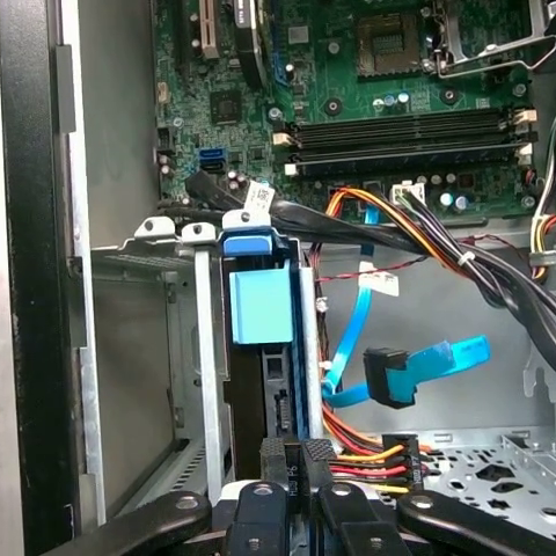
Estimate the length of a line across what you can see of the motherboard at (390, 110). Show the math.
True size ≈ 24.2 cm
Opposite edges: (156, 110), (533, 110)
Size in pixels = 533 - 156 = 377 px
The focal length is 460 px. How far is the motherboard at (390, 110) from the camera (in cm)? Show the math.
Distance = focal length · true size / size in pixels = 460 · 24.2 / 377 = 29.5 cm
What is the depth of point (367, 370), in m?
0.216
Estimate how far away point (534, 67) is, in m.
0.271
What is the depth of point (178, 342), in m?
0.329
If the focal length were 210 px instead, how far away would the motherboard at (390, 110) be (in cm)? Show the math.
Distance = focal length · true size / size in pixels = 210 · 24.2 / 377 = 13.5 cm
